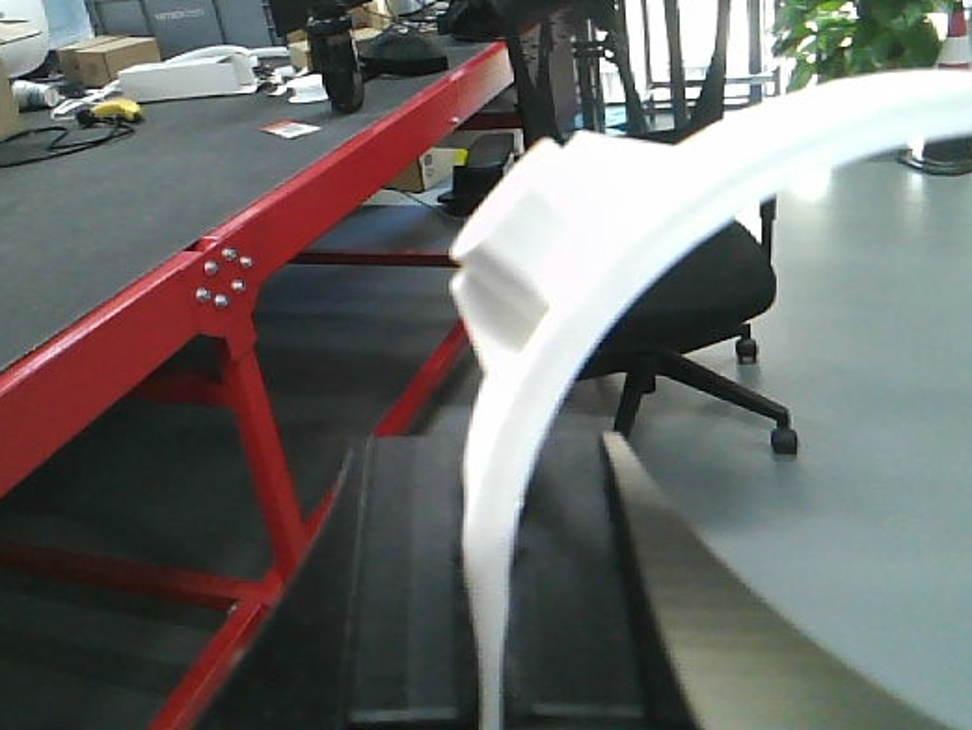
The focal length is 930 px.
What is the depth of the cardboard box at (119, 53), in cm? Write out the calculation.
True size ≈ 22.1 cm
Edges: (64, 72), (154, 42)
Apparent size = sqrt((154 - 64)^2 + (72 - 42)^2) = 95 px
Depth = focal length * true size / apparent size = 930 * 22.1 / 95 = 216.3 cm
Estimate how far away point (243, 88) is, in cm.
198.6
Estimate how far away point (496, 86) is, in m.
2.04
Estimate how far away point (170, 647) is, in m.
1.53
